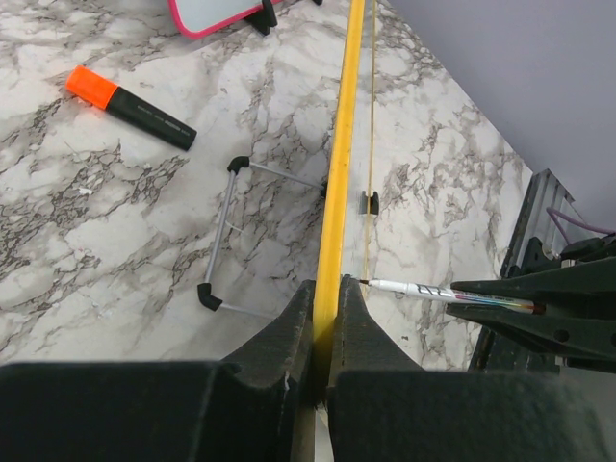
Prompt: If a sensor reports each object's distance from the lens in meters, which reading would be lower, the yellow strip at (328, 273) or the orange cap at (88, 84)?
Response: The yellow strip

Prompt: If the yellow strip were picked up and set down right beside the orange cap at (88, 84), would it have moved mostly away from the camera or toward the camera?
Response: Away from the camera

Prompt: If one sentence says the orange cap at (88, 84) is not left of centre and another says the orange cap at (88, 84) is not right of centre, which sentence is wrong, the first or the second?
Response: The first

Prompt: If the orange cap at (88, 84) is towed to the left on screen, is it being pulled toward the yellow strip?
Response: No

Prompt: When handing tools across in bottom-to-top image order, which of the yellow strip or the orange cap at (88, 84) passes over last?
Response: The orange cap

